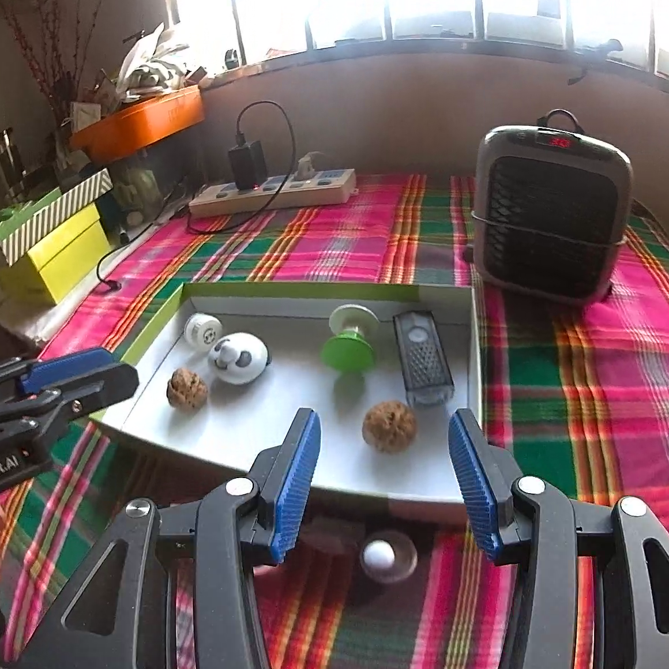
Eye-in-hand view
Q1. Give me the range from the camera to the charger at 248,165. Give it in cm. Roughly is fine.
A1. 44 cm from the camera.

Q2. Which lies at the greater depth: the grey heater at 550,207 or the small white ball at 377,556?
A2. The grey heater.

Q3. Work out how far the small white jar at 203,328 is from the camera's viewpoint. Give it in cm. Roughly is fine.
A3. Close to 24 cm.

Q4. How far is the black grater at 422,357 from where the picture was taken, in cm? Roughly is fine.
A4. Its depth is about 20 cm.

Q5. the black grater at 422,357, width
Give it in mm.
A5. roughly 25 mm

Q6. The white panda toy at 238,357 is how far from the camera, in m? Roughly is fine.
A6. Roughly 0.22 m.

